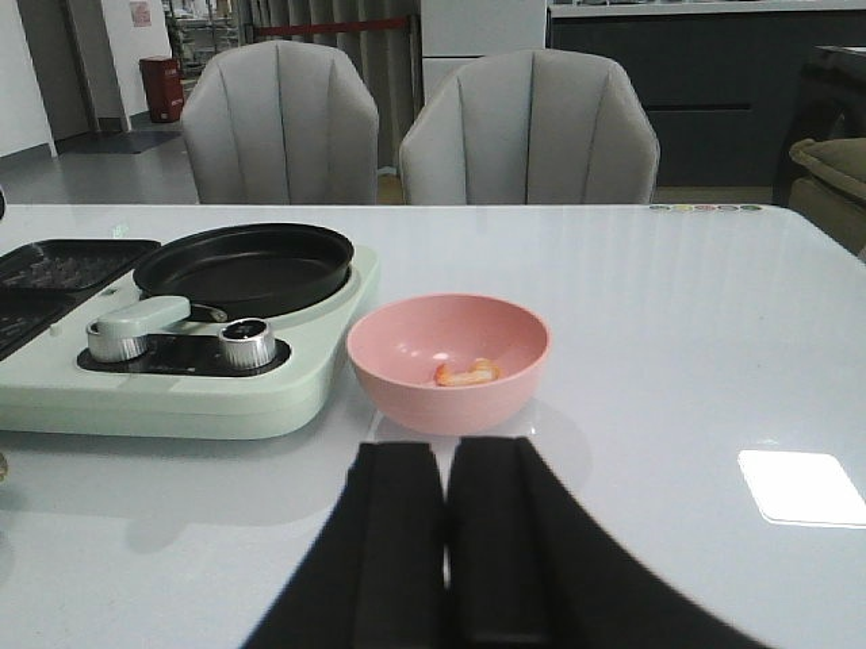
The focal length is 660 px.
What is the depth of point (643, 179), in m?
1.17
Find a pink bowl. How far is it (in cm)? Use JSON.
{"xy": [398, 344], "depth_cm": 47.1}
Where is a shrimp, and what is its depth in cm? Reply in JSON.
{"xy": [485, 371], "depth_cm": 45.0}
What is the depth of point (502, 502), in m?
0.09
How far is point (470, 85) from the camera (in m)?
1.30
